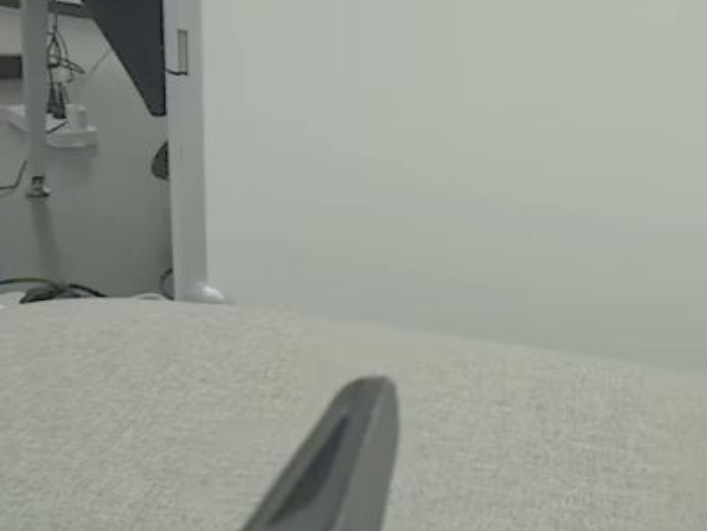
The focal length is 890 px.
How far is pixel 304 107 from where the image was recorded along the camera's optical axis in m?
0.715

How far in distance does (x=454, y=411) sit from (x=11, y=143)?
1734 mm

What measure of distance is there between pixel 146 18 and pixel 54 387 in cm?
102.8

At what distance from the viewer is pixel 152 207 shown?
5.516 ft

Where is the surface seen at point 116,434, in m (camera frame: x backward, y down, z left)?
(-0.389, 0.071, 0.098)

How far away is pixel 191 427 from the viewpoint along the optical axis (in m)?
0.392

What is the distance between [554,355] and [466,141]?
0.813ft

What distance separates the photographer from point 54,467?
368mm

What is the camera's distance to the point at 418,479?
1.161 ft

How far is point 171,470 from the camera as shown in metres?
0.362

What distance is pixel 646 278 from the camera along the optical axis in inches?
27.07

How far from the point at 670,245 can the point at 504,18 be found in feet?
0.706

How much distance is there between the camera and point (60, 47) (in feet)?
6.902

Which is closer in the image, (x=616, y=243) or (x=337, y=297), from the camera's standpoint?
(x=616, y=243)

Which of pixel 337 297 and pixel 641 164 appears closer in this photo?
pixel 641 164

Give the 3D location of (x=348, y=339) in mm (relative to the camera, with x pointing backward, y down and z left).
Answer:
(-483, 39, 2)

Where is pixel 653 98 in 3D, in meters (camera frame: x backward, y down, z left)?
(-0.634, -0.126, -0.221)

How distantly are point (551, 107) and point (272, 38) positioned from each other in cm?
21.6

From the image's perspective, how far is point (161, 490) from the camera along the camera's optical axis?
1.152ft

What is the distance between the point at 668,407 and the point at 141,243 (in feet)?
4.007
